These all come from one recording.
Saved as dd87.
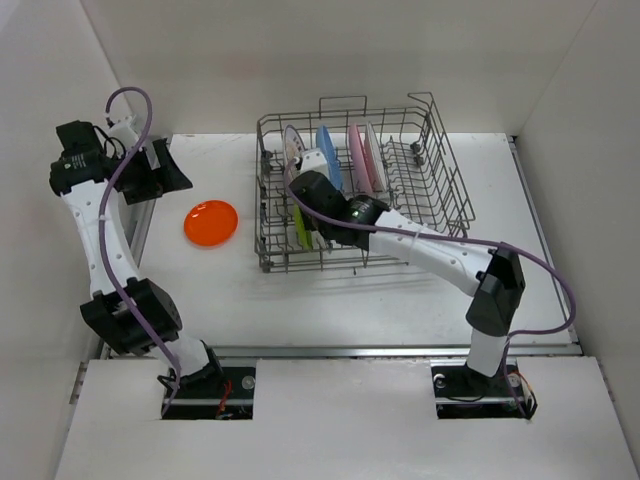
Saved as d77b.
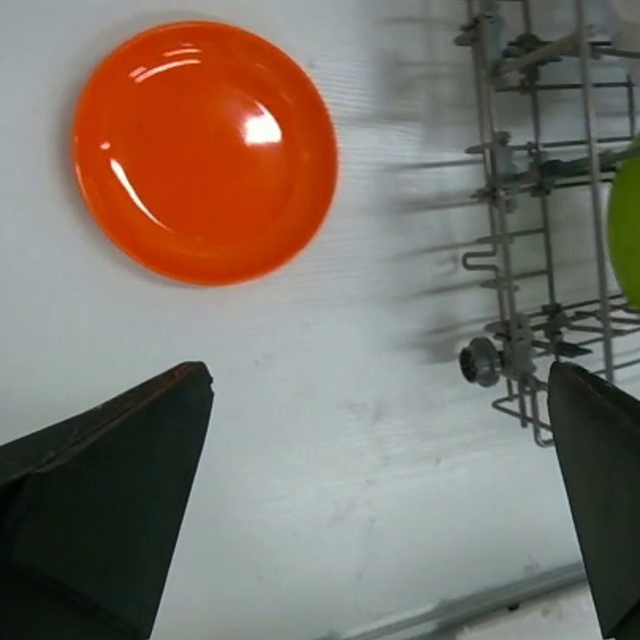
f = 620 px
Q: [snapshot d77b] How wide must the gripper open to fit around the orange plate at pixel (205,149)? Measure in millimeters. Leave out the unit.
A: 151
